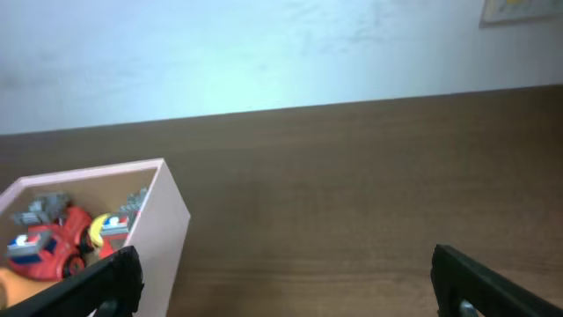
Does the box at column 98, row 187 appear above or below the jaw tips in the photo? above
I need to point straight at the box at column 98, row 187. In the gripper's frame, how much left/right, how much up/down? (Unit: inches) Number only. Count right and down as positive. -8.9, 4.4
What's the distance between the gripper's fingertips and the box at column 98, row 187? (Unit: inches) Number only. 13.5
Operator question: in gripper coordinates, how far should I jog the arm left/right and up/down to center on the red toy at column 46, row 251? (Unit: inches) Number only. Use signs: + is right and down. -9.8, 5.7
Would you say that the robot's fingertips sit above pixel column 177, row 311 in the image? yes
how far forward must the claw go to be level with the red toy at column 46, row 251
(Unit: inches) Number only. 6.2
